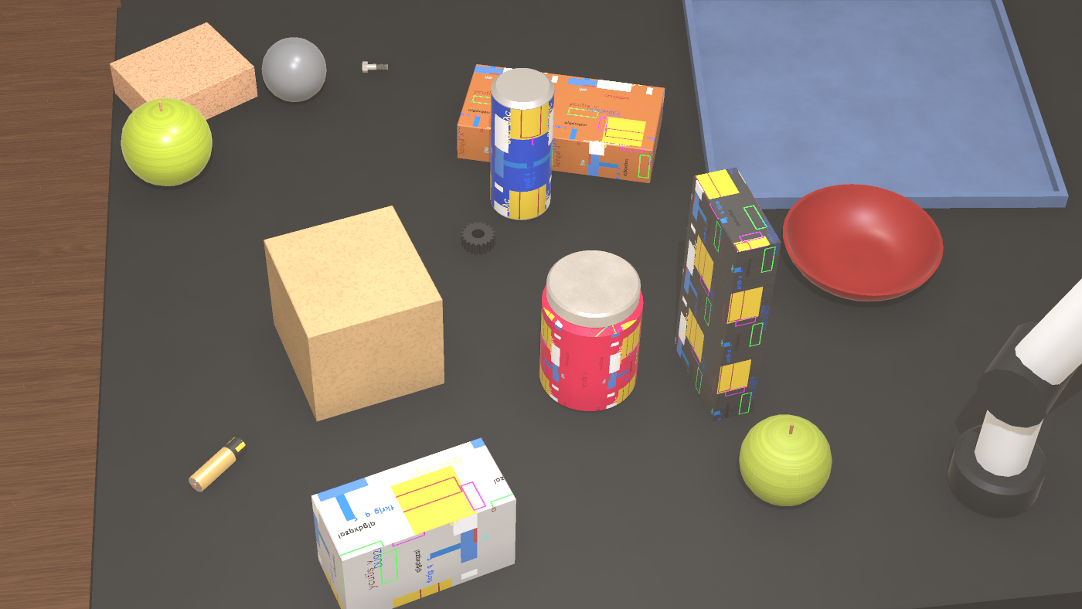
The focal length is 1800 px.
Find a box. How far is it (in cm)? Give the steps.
Pixel: (416, 528)
Opposite edges: (320, 562), (514, 496)
Size in the image = sqrt((514 - 320)**2 + (562 - 496)**2) = 205 px
Actual size ~ 14.9 cm
Distance = focal length * actual size / size in the image = 1800 * 14.9 / 205 = 130.8 cm
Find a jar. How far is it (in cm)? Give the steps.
Pixel: (590, 330)
Opposite edges: (588, 410), (594, 251)
Size in the image = sqrt((594 - 588)**2 + (410 - 251)**2) = 159 px
Actual size ~ 12.8 cm
Distance = focal length * actual size / size in the image = 1800 * 12.8 / 159 = 144.9 cm
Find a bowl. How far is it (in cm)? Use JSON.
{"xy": [862, 242], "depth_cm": 156.5}
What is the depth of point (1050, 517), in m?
1.368
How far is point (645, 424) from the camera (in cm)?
142.2
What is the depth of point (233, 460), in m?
1.378
